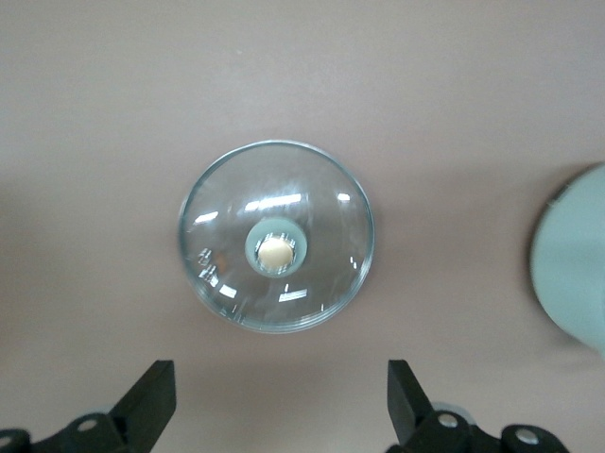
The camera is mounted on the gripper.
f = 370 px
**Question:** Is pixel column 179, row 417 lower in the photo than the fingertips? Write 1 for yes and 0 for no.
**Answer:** 1.

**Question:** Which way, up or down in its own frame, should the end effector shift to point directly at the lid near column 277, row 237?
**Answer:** Up.

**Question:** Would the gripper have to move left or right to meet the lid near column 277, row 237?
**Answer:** Left.

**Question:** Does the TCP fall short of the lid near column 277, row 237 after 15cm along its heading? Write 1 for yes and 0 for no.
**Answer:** 1

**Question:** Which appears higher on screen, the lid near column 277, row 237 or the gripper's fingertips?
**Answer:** The lid near column 277, row 237.

